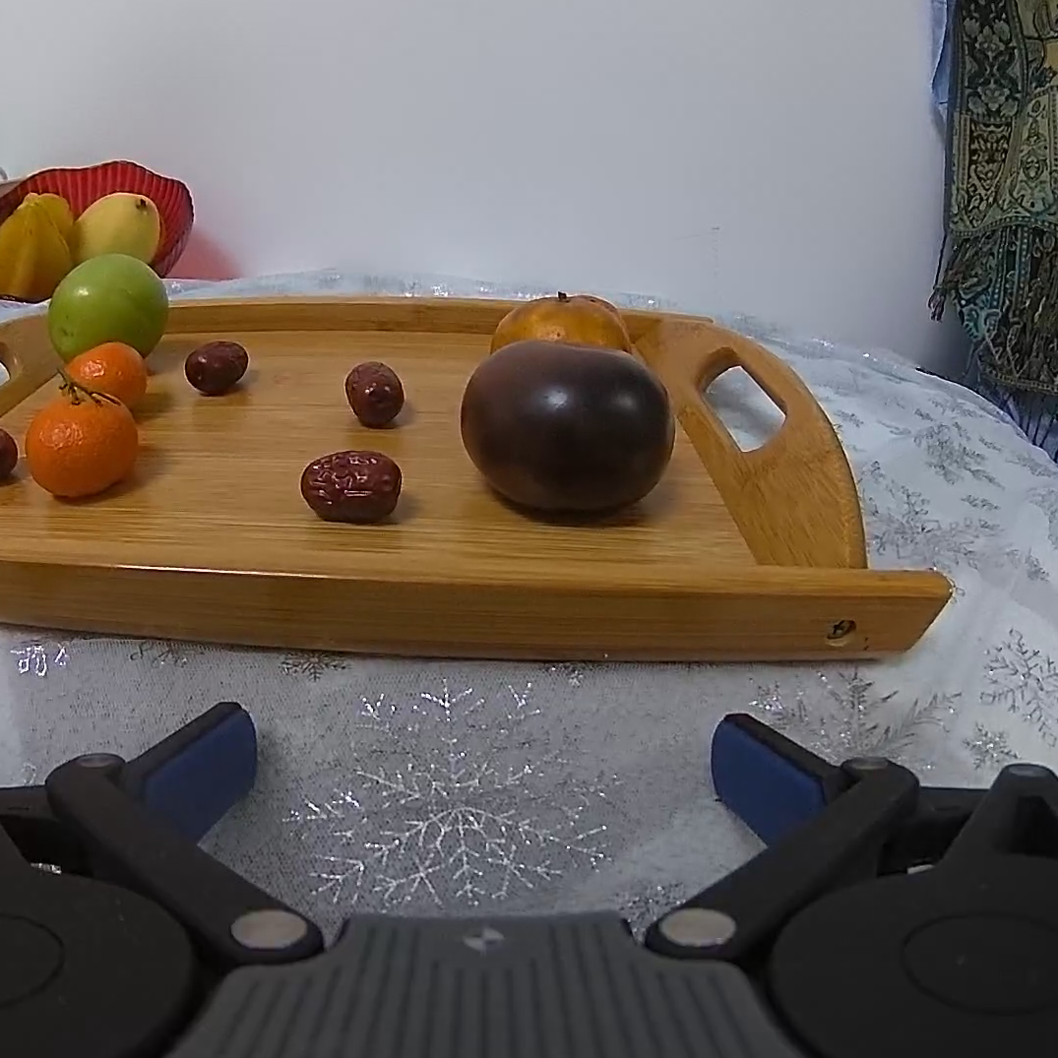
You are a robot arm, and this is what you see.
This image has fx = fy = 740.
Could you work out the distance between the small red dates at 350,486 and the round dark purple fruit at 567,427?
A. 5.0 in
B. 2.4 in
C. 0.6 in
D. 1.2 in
B
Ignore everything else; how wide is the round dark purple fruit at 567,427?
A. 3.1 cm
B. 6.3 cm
B
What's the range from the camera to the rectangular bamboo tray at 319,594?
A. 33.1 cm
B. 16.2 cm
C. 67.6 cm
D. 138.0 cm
B
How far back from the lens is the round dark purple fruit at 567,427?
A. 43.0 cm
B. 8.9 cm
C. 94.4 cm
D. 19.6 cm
D
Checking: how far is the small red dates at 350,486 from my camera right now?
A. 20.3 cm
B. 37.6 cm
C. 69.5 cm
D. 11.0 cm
A
